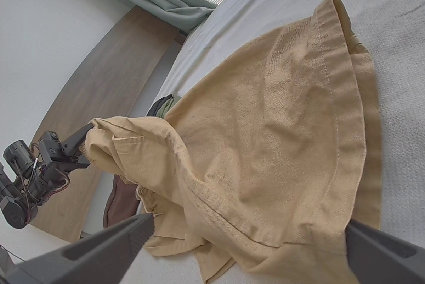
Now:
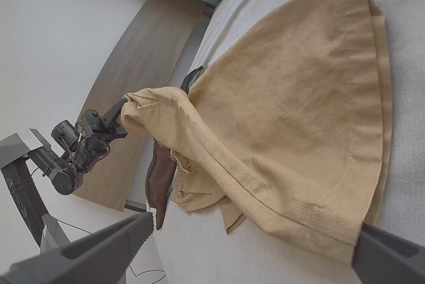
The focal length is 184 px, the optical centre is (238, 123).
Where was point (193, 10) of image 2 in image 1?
[166, 35]
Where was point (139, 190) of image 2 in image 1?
[95, 224]
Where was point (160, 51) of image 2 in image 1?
[127, 73]
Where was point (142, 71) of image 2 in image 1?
[107, 92]
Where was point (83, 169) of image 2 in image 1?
[37, 201]
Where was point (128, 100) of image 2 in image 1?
[95, 126]
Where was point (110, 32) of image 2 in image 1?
[79, 47]
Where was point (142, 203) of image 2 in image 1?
hidden
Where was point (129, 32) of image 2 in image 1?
[98, 50]
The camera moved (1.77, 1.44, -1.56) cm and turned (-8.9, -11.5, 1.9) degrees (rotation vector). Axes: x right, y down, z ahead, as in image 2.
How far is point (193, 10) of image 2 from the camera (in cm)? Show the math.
Match in image 1: (166, 35)
Lens distortion: too large to triangulate
Depth by eye ≈ 118.9 cm
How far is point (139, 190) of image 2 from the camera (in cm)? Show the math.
Match in image 1: (95, 224)
Lens distortion: too large to triangulate
Depth by eye ≈ 89.1 cm
